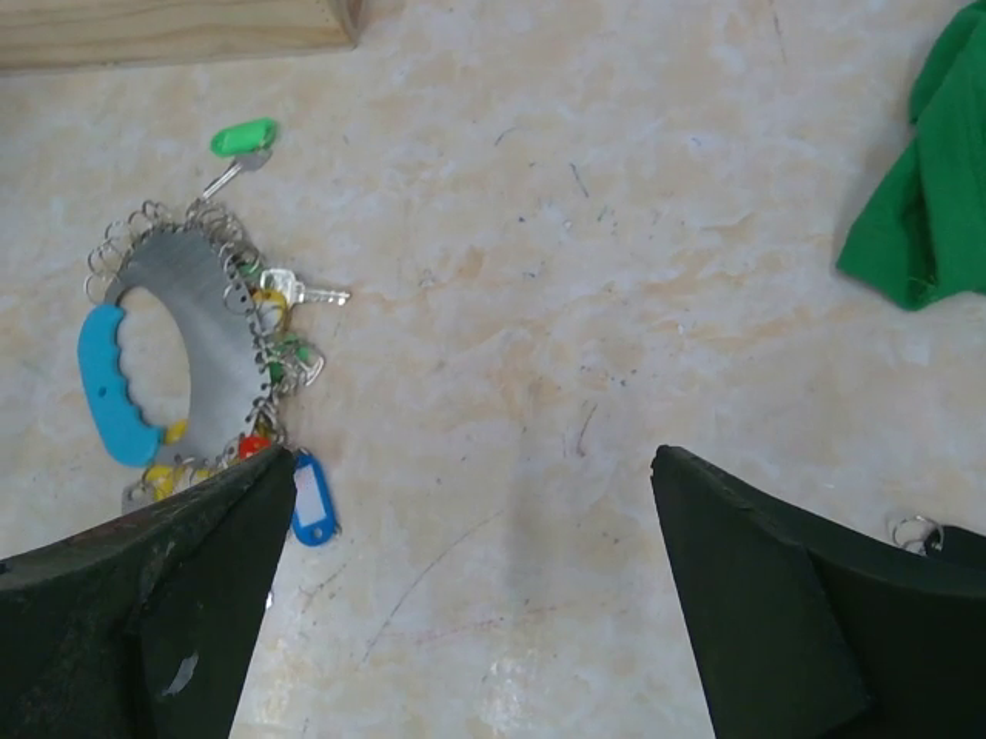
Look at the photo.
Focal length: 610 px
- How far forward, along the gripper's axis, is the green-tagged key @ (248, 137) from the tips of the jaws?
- 28.9 centimetres
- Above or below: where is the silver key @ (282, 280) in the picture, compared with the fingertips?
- above
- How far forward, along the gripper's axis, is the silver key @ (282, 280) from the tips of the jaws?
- 19.0 centimetres
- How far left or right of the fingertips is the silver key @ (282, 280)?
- 11.9 centimetres to the left
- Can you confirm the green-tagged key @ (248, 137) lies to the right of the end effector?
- nope
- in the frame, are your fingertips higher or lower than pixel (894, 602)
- higher
